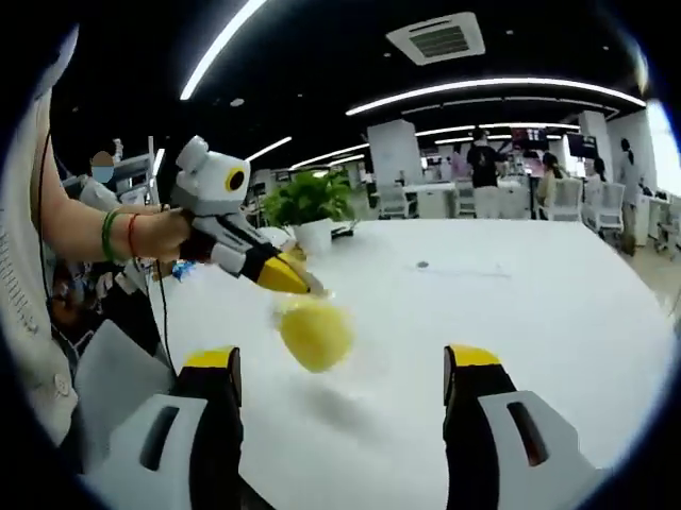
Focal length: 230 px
**Question:** Find the plant in the camera frame (x right, y up, z backward) and report its coordinates in millimetres.
**Answer:** (-111, 190, -798)

